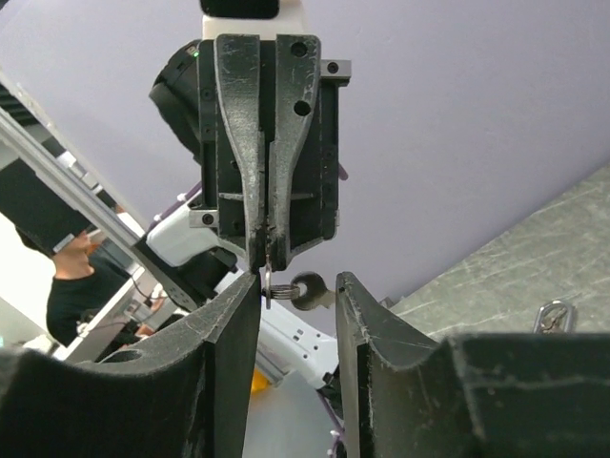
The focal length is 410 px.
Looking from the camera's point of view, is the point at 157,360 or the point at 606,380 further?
the point at 157,360

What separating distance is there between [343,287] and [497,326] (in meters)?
0.59

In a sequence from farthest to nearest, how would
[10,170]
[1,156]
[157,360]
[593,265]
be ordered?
[1,156], [10,170], [593,265], [157,360]

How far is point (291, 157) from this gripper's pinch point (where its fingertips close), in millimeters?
51

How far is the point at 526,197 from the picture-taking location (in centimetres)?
78.1

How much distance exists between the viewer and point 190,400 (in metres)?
0.07

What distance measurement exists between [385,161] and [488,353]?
2.479 ft

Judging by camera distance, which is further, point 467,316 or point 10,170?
point 10,170

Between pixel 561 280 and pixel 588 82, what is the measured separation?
14.26 inches

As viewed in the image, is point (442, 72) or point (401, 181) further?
point (401, 181)

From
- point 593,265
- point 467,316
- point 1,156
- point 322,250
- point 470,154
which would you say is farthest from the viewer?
point 1,156

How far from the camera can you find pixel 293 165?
16.8 centimetres

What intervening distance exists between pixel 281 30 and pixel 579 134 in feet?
2.40

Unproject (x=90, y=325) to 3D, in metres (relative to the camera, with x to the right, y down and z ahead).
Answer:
(-0.467, 0.210, 0.907)

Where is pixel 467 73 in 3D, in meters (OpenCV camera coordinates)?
(0.280, -0.267, 0.701)

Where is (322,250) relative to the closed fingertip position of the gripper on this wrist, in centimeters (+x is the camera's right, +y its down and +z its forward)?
(3.8, 2.5, 68.7)

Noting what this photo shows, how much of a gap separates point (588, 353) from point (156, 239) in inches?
20.24

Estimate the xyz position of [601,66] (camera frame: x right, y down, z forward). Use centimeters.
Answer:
(51.1, -28.0, 69.0)

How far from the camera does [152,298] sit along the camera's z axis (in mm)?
1020

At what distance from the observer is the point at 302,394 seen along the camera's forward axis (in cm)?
83.3

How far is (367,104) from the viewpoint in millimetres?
725

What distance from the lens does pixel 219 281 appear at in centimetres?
57.7

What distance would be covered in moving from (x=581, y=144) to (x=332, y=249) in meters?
0.50

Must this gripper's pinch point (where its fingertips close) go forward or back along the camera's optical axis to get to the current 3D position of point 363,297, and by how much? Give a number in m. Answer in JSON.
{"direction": "back", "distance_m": 0.038}

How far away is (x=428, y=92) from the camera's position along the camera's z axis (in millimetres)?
714

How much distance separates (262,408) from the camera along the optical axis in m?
0.89

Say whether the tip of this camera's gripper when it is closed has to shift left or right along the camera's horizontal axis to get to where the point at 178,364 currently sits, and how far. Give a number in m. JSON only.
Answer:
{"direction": "left", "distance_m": 0.018}
